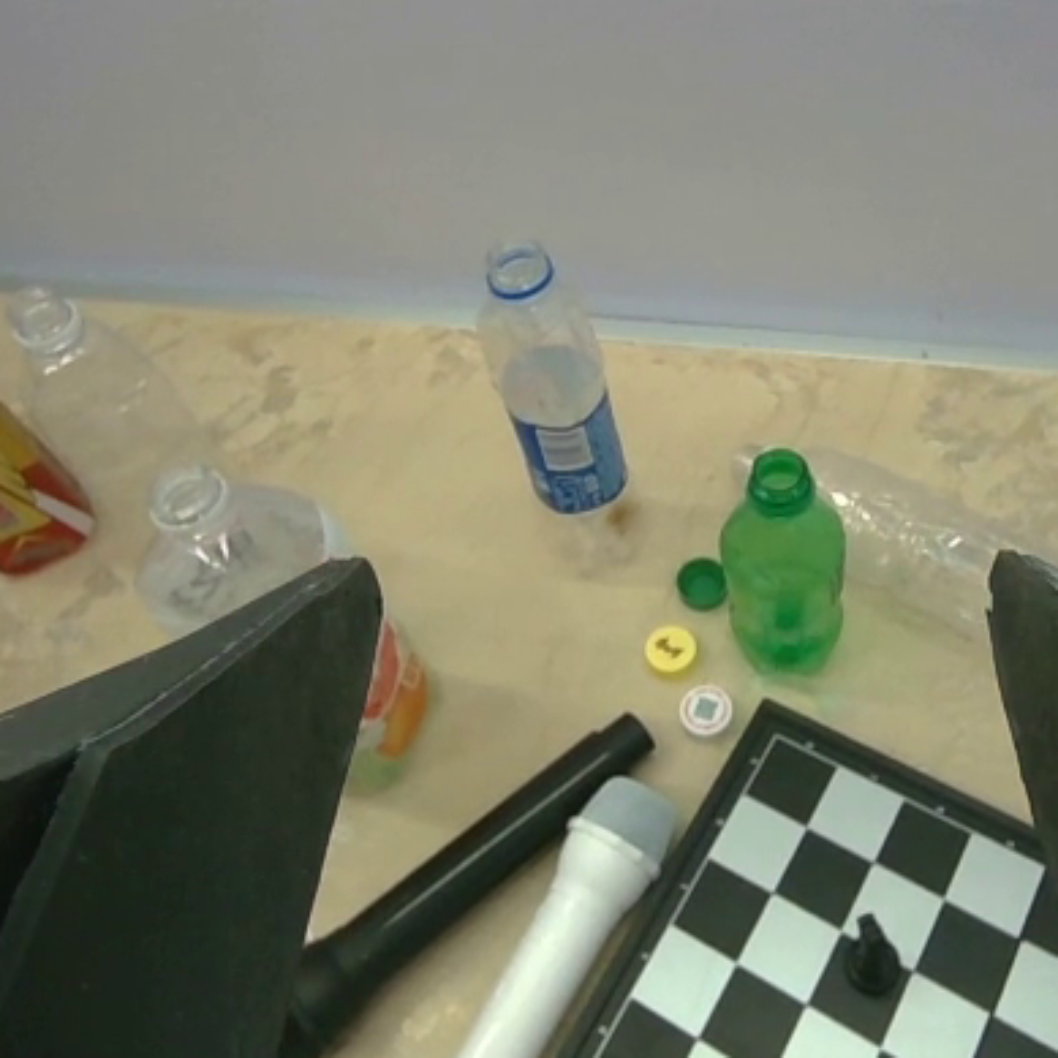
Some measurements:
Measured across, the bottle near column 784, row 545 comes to 59 mm.
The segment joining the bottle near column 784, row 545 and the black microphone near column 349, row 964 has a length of 273 mm.
